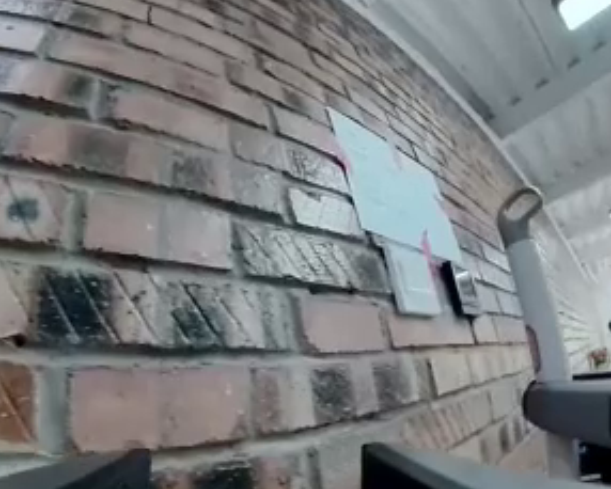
Query: Looking at this photo, what's the depth of pixel (451, 208) in centimetres? Number only.
Result: 65
Query: Along the viewing direction, how far away is pixel (48, 144) in centimetres? Number only.
Result: 18
Query: How far into the scene is pixel (315, 184), counting from the camera in centimetres? Number only.
Result: 36
